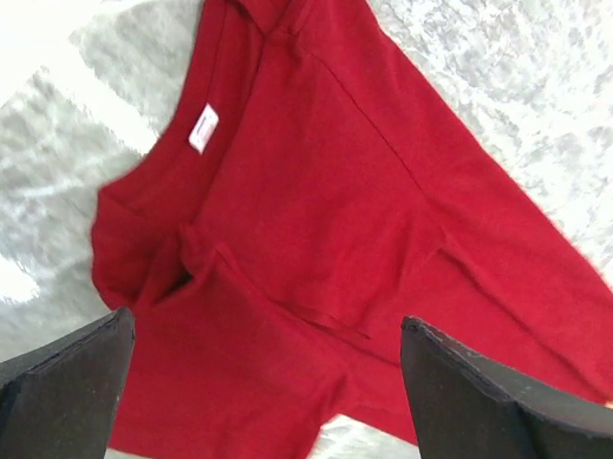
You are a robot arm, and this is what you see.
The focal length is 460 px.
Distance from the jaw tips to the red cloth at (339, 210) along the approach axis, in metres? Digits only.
0.183
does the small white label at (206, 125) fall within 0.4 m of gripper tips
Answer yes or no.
yes
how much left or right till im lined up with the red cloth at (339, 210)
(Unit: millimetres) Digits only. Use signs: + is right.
46
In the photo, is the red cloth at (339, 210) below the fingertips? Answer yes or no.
no
